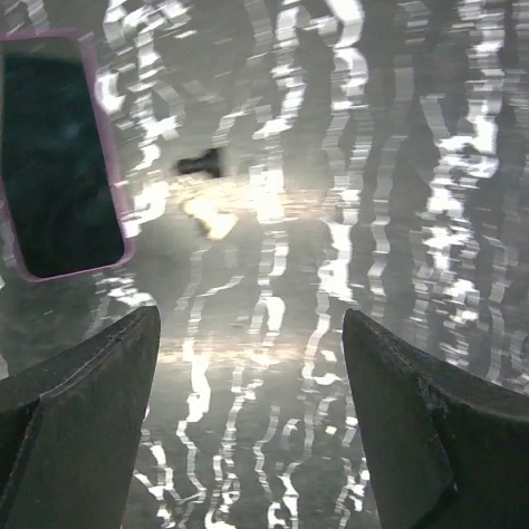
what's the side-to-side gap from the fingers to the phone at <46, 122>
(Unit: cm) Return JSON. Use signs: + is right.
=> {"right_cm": -13.1}
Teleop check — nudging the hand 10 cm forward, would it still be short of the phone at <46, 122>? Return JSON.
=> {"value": true}
